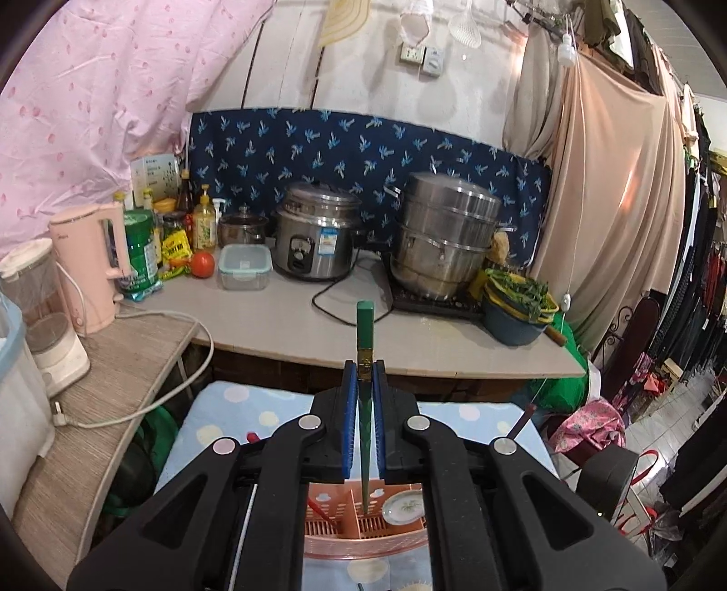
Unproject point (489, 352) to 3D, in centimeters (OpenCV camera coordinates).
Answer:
(32.7, 15.0, 67.1)

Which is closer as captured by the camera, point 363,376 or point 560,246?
point 363,376

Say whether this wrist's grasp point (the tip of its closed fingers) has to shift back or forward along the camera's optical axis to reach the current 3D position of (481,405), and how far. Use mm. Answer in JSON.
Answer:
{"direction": "forward", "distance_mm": 401}

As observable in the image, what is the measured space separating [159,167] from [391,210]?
2.919ft

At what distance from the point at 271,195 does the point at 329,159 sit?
257 millimetres

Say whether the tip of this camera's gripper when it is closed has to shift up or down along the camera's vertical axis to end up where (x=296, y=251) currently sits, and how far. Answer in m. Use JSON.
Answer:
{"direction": "up", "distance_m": 0.153}

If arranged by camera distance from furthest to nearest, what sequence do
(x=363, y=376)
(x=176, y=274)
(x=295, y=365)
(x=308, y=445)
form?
1. (x=176, y=274)
2. (x=295, y=365)
3. (x=363, y=376)
4. (x=308, y=445)

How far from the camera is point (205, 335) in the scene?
50.9 centimetres

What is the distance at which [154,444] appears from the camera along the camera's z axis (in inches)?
18.20

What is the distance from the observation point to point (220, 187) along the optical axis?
3.094ft

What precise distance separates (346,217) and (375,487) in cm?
67.3

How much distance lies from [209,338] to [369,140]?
798 mm

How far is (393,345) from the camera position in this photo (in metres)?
0.629

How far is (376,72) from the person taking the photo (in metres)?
0.836

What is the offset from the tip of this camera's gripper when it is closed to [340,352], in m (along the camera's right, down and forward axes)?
(-0.050, 0.084, 0.438)

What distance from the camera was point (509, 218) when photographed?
962 millimetres

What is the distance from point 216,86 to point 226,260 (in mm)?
798

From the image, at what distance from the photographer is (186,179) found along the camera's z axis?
743 mm

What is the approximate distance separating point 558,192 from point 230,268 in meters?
1.158

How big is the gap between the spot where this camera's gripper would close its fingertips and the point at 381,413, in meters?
0.044

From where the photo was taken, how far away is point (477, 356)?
2.123ft

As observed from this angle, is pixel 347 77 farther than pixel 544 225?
No

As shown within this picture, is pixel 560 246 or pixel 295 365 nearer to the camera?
pixel 295 365

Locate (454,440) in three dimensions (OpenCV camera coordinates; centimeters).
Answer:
(2.5, 4.1, 6.8)

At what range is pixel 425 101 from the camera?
90.1 centimetres

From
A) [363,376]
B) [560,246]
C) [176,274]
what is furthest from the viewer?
[560,246]

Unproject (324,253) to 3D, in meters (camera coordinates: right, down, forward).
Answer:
(-0.111, -0.114, 0.761)
